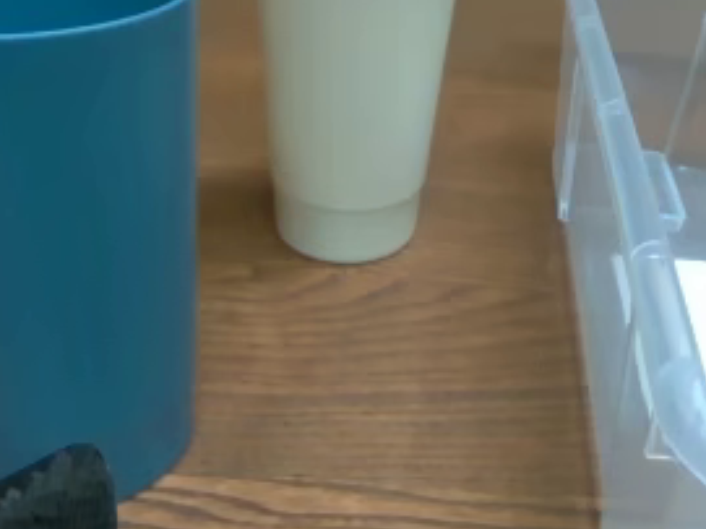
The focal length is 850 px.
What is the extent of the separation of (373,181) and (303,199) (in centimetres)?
3.5

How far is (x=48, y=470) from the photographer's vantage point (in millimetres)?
94

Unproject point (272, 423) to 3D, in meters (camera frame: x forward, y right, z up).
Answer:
(0.329, -0.027, -0.057)

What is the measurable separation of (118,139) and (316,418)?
14.8 cm

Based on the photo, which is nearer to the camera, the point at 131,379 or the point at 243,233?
the point at 131,379

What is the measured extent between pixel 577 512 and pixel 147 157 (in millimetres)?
184

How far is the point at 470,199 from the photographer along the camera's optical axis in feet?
1.519

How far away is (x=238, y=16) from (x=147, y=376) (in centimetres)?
38.8

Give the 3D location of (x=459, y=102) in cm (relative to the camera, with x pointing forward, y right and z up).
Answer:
(56.0, 7.1, 10.8)

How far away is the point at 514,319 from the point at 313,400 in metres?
0.098

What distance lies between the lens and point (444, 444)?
12.58 inches

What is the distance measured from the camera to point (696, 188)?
467 millimetres

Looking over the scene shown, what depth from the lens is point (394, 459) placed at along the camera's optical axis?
31.4 cm

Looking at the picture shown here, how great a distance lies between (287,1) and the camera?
33.4 cm

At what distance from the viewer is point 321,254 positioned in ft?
1.350

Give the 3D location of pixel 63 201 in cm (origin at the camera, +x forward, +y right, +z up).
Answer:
(22.5, -6.9, 1.6)

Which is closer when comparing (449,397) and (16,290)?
(16,290)

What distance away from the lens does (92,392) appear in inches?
10.60

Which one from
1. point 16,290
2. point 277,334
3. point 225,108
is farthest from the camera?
point 225,108

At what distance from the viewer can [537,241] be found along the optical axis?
0.431m

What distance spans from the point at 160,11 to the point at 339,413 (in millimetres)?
174

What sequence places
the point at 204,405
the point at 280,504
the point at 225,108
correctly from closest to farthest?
the point at 280,504 < the point at 204,405 < the point at 225,108
